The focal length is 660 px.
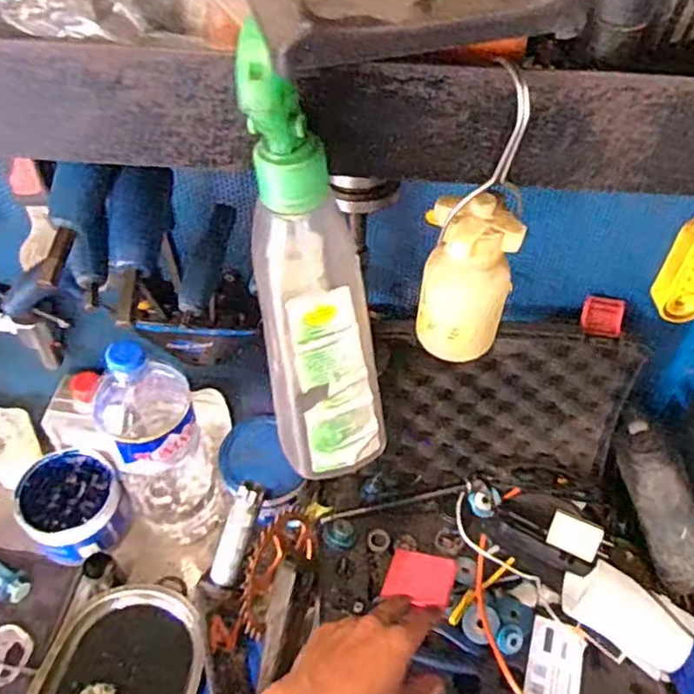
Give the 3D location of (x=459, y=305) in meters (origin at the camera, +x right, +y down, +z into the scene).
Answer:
(0.053, -0.019, 0.305)

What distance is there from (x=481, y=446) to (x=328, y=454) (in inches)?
17.54

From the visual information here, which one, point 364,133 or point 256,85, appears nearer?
point 256,85

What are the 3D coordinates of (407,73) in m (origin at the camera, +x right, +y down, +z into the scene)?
(0.022, -0.098, 0.234)

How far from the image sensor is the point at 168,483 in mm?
782

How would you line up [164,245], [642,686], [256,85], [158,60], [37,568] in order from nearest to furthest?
[256,85] → [158,60] → [164,245] → [642,686] → [37,568]

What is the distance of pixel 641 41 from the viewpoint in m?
0.246

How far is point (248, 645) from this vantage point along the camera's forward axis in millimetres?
649

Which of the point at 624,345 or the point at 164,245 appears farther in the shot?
the point at 624,345

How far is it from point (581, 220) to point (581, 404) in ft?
0.691

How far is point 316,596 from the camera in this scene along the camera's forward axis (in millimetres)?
700

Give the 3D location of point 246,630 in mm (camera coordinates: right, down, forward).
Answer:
(-97, 277, 653)

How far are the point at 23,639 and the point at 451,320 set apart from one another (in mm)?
636

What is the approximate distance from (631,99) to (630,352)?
46.3cm

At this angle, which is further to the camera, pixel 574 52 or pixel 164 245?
pixel 164 245

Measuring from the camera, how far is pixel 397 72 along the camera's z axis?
234 millimetres

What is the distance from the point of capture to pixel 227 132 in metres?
0.261

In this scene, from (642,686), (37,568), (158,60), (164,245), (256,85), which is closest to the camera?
(256,85)

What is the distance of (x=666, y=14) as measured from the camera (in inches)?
9.40

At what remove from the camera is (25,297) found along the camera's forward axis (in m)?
0.575

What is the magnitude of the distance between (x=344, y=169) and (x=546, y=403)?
51.0cm

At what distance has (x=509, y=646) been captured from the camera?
2.075 feet

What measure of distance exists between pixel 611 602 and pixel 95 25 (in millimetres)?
657
